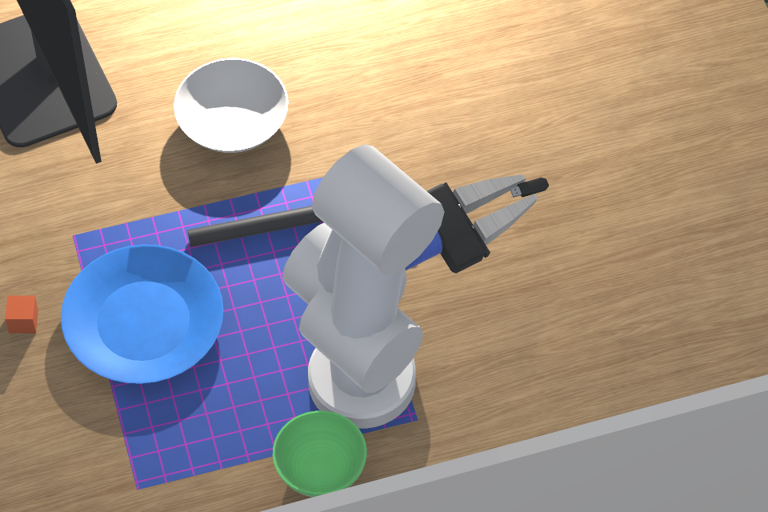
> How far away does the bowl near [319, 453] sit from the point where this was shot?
approx. 3.28 meters
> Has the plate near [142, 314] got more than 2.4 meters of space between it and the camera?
yes
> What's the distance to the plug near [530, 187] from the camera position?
approx. 3.34 meters
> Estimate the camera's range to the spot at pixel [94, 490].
approx. 3.26 meters
